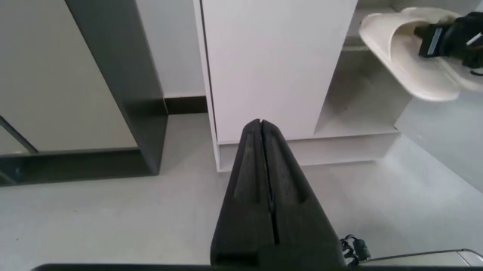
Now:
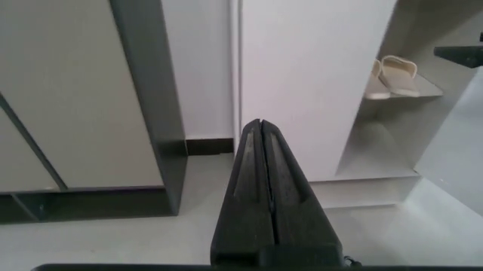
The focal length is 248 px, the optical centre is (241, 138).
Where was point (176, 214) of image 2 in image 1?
[157, 173]
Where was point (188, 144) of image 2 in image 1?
[167, 103]
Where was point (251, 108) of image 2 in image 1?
[220, 64]
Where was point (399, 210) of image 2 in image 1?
[378, 166]
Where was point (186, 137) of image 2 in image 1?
[164, 95]
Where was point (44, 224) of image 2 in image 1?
[24, 187]
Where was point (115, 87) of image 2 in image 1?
[65, 42]
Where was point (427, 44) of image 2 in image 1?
out of view
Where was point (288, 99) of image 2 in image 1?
[260, 53]
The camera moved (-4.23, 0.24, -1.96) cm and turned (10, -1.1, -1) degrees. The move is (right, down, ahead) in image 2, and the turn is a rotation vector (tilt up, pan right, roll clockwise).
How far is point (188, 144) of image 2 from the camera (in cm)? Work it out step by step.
Match in image 1: (167, 103)
Lens distortion: small
With the camera's turn undone = (167, 103) rotated by (-10, 1.1, 1) degrees = (173, 145)
Shift in x = 173 - 188 = -15 px
Pixels from centre = 173 - 241 = -68 px
Depth = (focal length * move right - pixels from centre * move ahead) / shift = (248 * (-4.23) - (-68) * (-1.96)) / (-15) = (-1049.04 - 133.28) / (-15) = -1182.32 / (-15) = 78.8 cm
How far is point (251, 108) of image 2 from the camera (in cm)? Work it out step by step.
Match in image 1: (220, 64)
Lens distortion: small
With the camera's turn undone = (220, 64) rotated by (-10, 1.1, 1) degrees = (226, 109)
Shift in x = 226 - 251 = -25 px
Pixels from centre = 226 - 241 = -15 px
Depth = (focal length * move right - pixels from centre * move ahead) / shift = (248 * (-4.23) - (-15) * (-1.96)) / (-25) = (-1049.04 - 29.4) / (-25) = -1078.44 / (-25) = 43.1 cm
